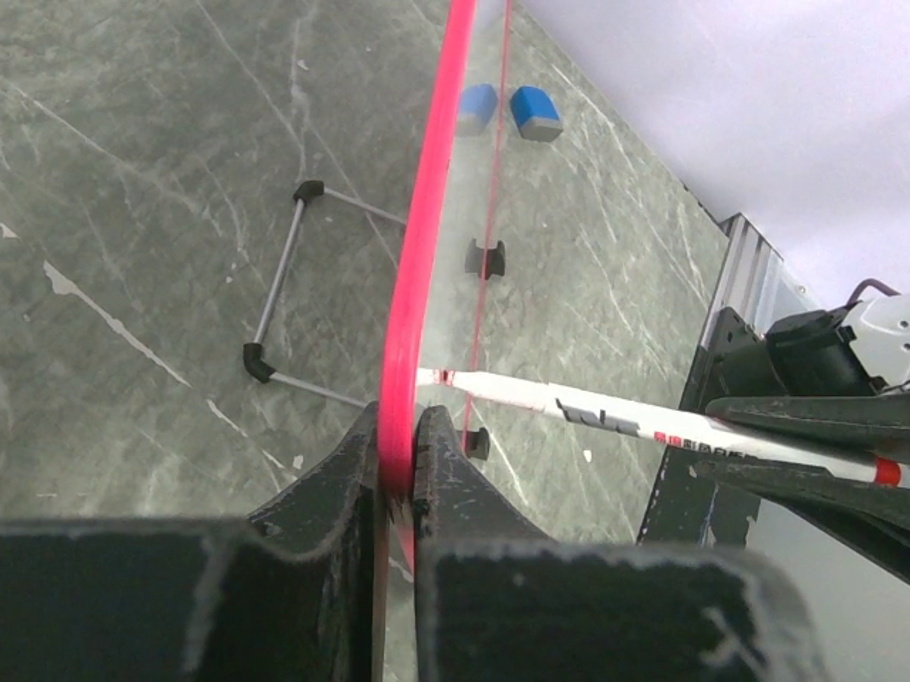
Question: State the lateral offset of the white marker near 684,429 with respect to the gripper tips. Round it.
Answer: Right by 8 cm.

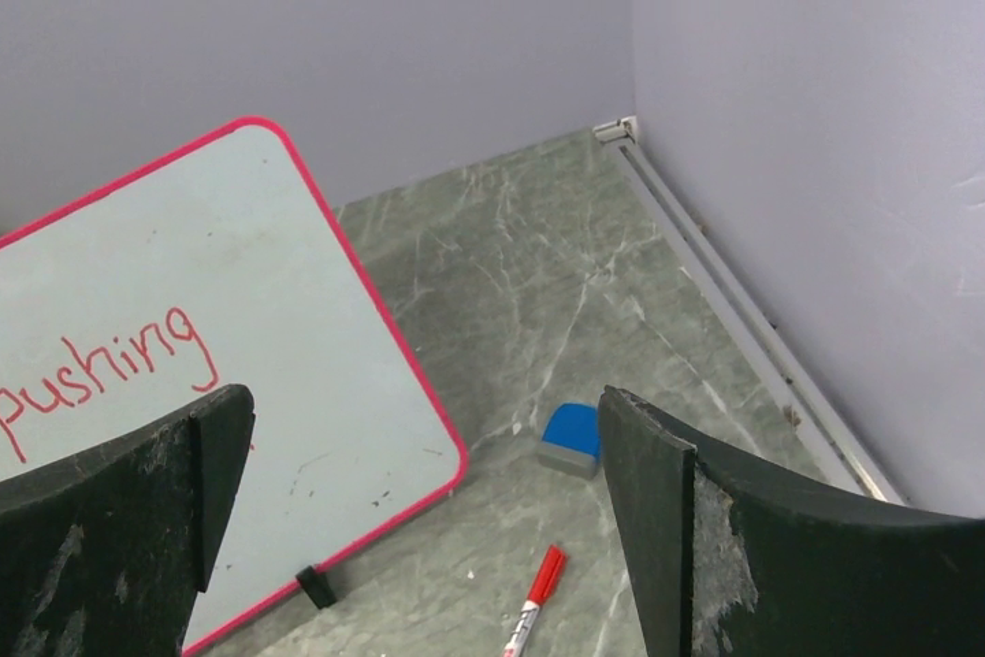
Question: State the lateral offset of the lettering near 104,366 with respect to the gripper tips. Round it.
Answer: Left by 22 cm.

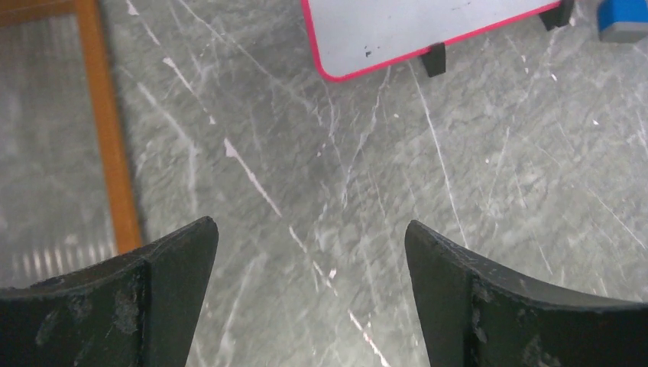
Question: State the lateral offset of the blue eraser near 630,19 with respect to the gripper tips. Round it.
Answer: Right by 34 cm.

